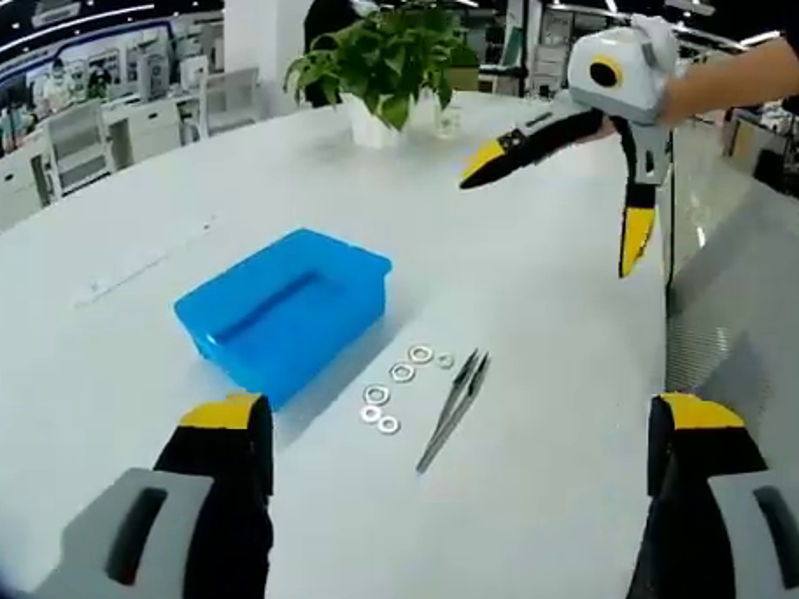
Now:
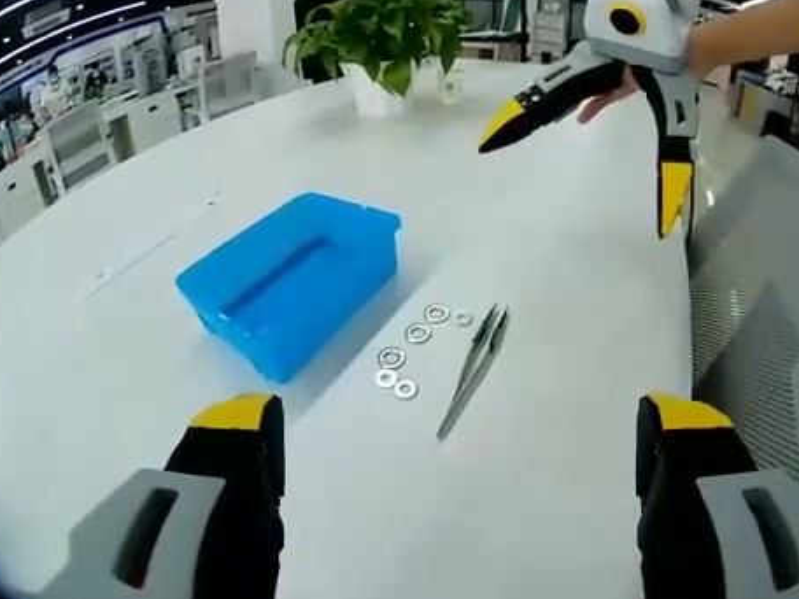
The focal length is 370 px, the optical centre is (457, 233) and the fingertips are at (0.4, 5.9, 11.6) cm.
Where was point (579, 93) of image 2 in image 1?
[558, 138]
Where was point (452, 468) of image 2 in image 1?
[432, 503]
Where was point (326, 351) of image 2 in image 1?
[314, 384]
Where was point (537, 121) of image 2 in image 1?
[516, 163]
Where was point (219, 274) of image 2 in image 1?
[214, 302]
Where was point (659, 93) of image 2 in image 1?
[632, 142]
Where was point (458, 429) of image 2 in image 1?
[437, 464]
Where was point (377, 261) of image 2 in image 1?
[366, 302]
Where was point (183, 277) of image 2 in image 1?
[180, 303]
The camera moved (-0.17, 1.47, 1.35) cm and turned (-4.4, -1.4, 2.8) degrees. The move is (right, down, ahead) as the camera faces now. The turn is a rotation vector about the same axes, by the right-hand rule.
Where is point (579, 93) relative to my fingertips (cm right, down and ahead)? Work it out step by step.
Same point in image 1: (558, 138)
Lens distortion: too large to triangulate
Depth ≈ 26.8 cm
Right of the camera ≈ 9.7 cm
Down from the camera ≈ -11.1 cm
Offset = (right, down, depth) − fingertips = (9.7, -11.1, 26.8) − (0.4, 5.9, 11.6) = (9.3, -17.0, 15.2) cm
If I closed now, would that point be between the fingertips? no
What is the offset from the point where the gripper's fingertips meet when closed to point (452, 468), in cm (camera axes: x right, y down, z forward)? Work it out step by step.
Same point in image 1: (432, 503)
Lens distortion: too large to triangulate
Depth ≈ 17.8 cm
Right of the camera ≈ -0.3 cm
Down from the camera ≈ 13.2 cm
Offset = (right, down, depth) − fingertips = (-0.3, 13.2, 17.8) − (0.4, 5.9, 11.6) = (-0.7, 7.3, 6.2) cm
If I closed now, would that point be between the fingertips? no
